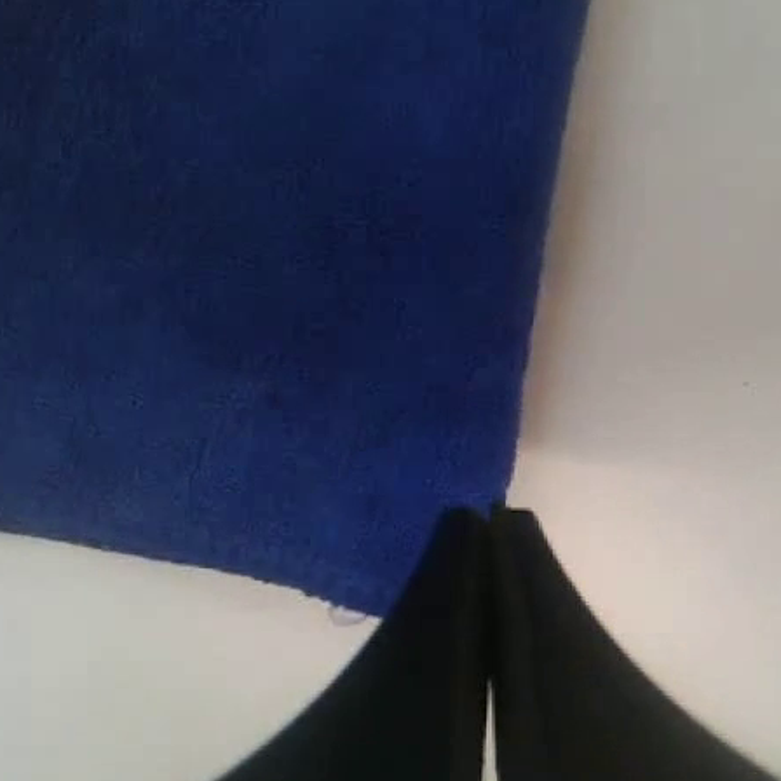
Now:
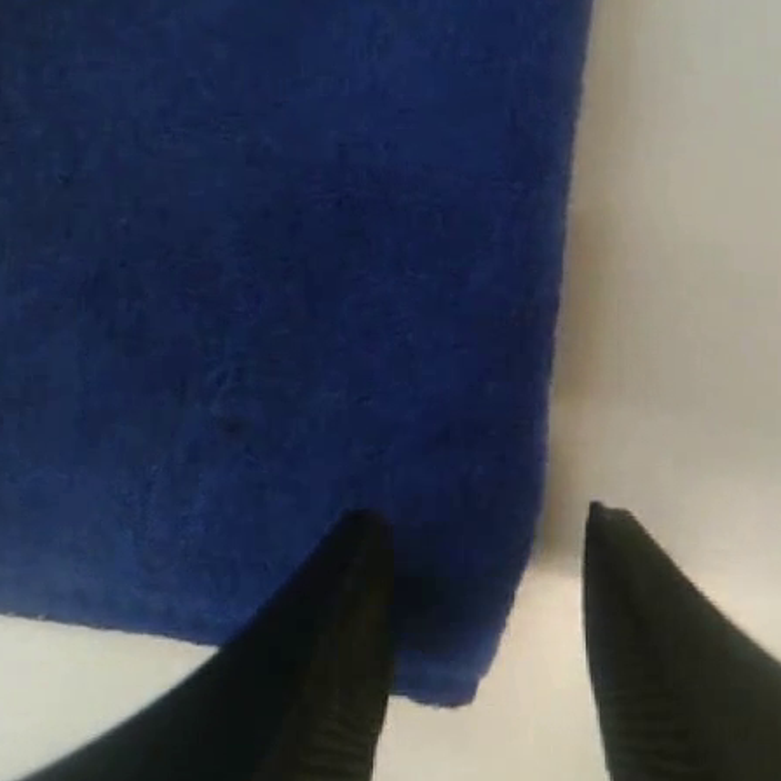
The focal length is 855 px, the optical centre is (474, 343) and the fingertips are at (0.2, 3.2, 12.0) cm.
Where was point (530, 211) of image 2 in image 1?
[513, 247]
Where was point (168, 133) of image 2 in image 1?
[239, 167]
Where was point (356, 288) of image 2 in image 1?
[378, 295]
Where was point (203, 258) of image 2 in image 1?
[258, 265]
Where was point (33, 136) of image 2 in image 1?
[134, 163]
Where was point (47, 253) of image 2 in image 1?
[138, 254]
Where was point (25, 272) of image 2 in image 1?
[119, 268]
